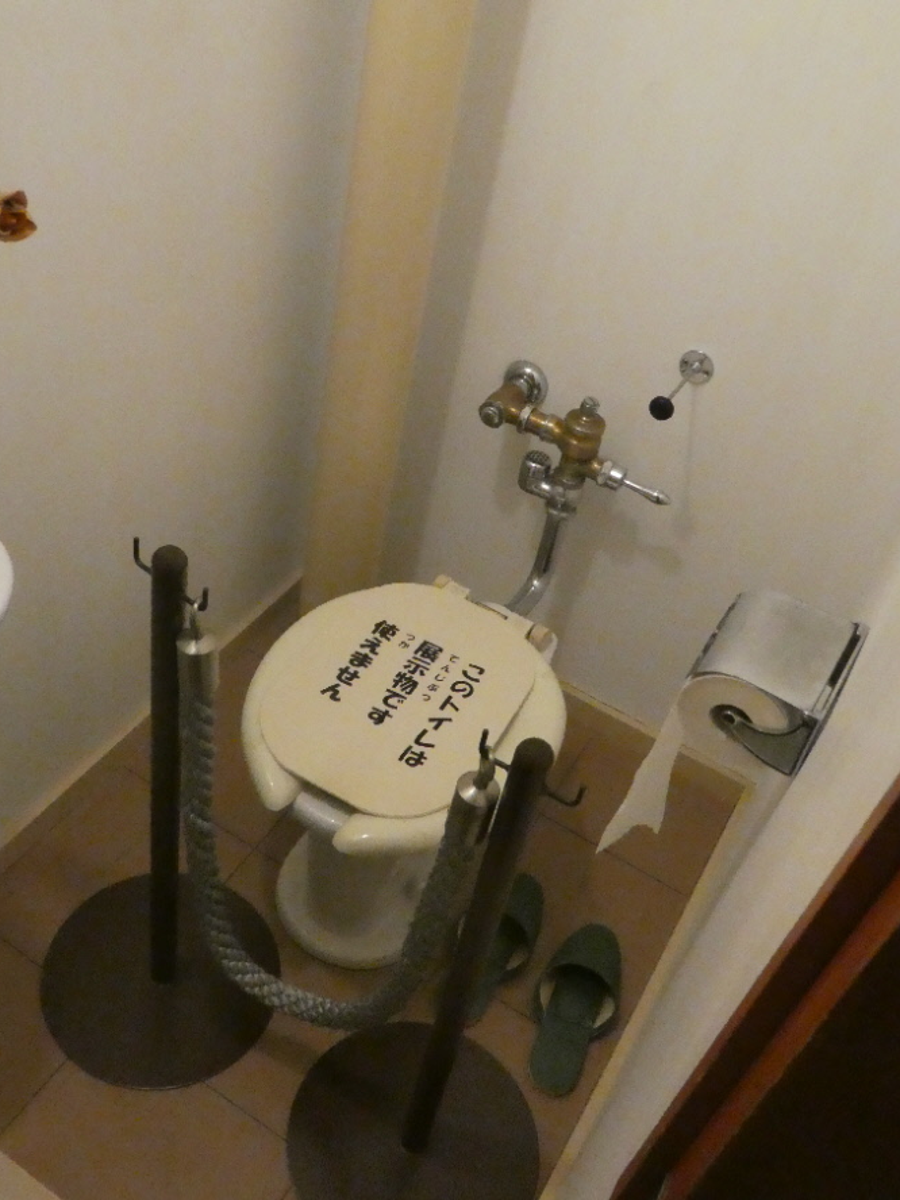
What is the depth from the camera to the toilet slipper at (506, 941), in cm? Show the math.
Opposite edges: (524, 872), (472, 1024)
True size across the line of sight ≈ 21.1 cm
Size in the image = √((524 − 472)² + (1024 − 872)²) = 161 px
Focal length ≈ 1120 px
Depth = focal length × true size / size in the image = 1120 × 21.1 / 161 = 146.8 cm
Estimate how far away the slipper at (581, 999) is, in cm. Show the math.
Opposite edges: (583, 926), (567, 1096)
True size across the line of sight ≈ 21.6 cm
Size in the image = √((583 − 567)² + (1096 − 926)²) = 171 px
Depth = focal length × true size / size in the image = 1120 × 21.6 / 171 = 141.5 cm
